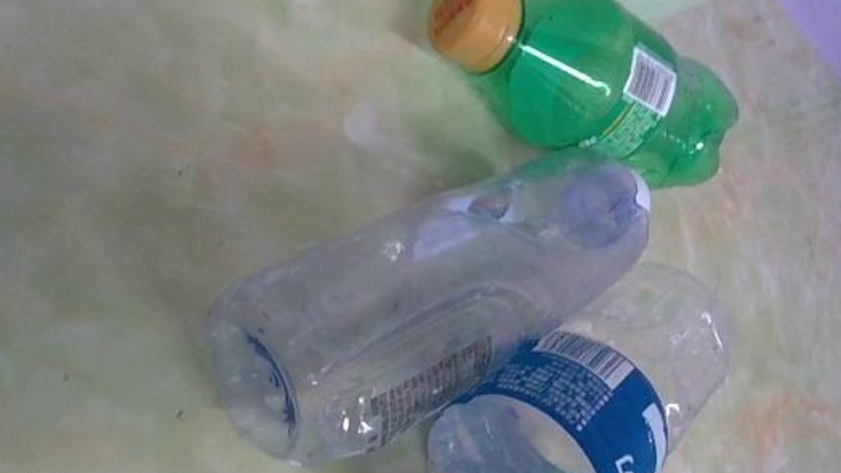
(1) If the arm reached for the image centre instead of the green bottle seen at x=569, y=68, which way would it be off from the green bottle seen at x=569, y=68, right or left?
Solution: left
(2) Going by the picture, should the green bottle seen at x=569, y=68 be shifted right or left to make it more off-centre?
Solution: right
